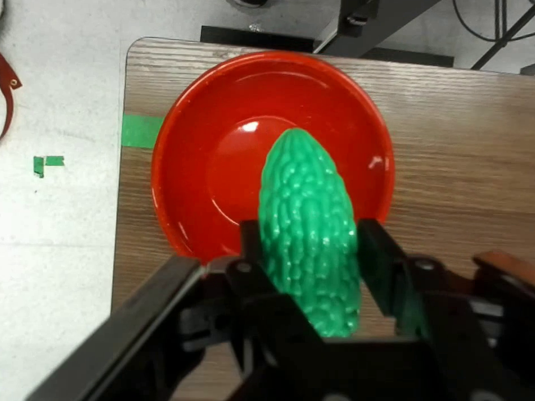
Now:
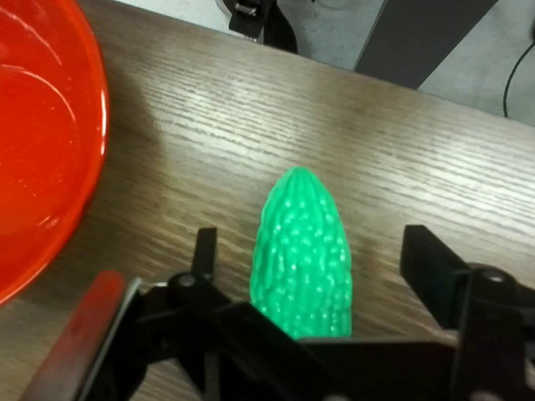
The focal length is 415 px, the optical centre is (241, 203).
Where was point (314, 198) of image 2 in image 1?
moved
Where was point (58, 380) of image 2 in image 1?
on the gripper
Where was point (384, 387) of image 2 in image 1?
on the gripper
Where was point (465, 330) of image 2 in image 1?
on the gripper
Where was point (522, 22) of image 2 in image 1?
out of view
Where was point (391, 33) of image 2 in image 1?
out of view
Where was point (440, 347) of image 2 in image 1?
on the gripper
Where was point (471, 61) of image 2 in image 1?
out of view
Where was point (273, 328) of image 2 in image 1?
on the gripper
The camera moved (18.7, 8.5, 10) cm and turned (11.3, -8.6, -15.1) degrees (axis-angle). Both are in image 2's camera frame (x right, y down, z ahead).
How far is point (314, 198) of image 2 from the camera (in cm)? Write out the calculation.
Same point in image 1: it moved, so can't triangulate
Estimated depth ≈ 18.1 cm
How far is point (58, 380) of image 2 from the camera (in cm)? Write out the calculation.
Same point in image 1: it moves with the camera, so can't triangulate
Estimated depth ≈ 8.2 cm
